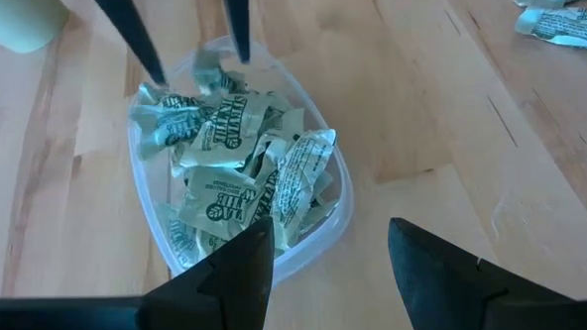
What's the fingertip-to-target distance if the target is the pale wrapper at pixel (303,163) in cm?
about 4.1 cm
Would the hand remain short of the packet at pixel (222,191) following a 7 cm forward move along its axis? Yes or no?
no
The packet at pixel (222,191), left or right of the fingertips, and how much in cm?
left by 4.9 cm
